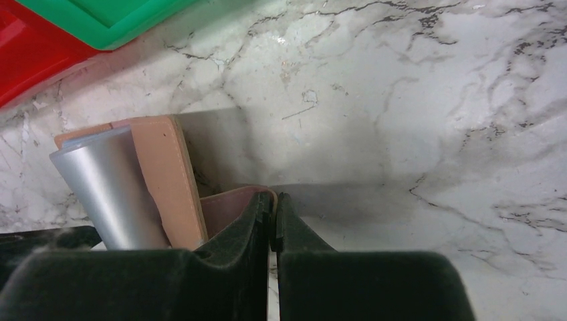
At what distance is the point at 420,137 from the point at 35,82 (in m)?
0.19

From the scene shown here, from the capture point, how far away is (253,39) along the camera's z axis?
12.8 cm

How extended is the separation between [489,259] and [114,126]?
0.21m

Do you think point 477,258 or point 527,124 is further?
point 477,258

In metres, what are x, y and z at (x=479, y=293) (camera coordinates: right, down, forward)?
(0.087, 0.059, 0.129)

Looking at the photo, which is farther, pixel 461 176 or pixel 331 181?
pixel 331 181

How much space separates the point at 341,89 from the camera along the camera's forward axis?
0.397 feet

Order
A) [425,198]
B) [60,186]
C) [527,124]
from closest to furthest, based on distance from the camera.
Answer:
1. [527,124]
2. [425,198]
3. [60,186]

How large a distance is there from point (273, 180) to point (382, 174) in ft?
0.18

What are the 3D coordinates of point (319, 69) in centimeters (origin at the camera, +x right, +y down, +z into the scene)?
(1.5, -3.9, 12.1)

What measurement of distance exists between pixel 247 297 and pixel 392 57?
0.10 metres

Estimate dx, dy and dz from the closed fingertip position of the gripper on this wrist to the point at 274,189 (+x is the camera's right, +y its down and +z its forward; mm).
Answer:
(0, -4, 4)

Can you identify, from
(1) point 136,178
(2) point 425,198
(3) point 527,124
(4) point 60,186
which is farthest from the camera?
(4) point 60,186

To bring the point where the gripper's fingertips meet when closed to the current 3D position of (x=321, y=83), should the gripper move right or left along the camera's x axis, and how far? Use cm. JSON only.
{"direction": "right", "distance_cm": 2.1}

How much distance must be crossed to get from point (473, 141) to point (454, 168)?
0.042 feet

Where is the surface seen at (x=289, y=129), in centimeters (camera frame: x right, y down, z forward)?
(0.2, -1.6, 13.7)

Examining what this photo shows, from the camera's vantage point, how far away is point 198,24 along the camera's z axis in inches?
5.36

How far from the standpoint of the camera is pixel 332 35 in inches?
4.51

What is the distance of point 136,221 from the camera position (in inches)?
6.24

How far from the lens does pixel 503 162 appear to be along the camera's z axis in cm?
10.7

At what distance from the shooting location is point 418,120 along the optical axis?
113 millimetres

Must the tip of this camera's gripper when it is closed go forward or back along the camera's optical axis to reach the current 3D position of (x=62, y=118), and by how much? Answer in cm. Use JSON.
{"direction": "forward", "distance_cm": 5.7}

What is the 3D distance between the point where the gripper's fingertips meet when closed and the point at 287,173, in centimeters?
1.5

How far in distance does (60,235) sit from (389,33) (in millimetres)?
190

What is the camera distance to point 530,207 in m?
0.11

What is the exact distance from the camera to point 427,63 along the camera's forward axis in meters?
0.10
